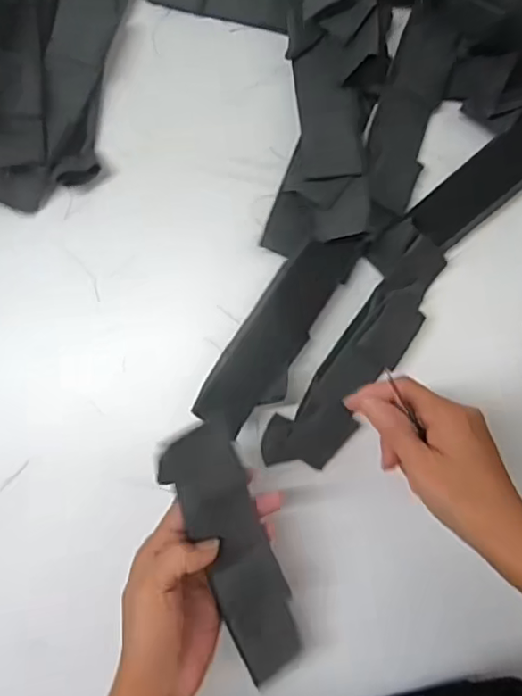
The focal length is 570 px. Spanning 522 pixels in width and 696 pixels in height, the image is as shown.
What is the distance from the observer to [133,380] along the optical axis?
0.484m

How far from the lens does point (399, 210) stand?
460mm

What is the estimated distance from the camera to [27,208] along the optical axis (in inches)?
18.93

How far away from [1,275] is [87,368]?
108 millimetres

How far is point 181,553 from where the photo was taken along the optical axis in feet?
1.180

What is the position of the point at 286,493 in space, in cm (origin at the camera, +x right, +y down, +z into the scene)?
(2.2, 11.7, 46.8)

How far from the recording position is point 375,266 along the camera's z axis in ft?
1.568

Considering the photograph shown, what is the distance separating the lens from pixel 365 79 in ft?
1.481

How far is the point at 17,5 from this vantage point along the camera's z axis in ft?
1.462

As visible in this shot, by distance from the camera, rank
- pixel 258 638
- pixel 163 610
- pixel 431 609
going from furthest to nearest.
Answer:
1. pixel 431 609
2. pixel 258 638
3. pixel 163 610

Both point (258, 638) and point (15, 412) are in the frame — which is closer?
point (258, 638)

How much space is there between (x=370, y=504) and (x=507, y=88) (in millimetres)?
353

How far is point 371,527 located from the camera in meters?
0.473

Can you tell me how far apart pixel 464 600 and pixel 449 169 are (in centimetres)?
35.1

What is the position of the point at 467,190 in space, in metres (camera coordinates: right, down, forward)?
(0.173, -0.132, 0.461)

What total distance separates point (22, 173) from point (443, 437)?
375mm

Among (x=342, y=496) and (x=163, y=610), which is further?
(x=342, y=496)

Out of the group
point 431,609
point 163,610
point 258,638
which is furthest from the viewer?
point 431,609

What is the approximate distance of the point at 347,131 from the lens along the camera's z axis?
44.2cm

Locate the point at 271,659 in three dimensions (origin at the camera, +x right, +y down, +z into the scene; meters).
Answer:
(0.008, 0.215, 0.409)

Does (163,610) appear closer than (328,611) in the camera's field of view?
Yes

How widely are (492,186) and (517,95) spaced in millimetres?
73

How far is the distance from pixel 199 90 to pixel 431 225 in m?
0.234
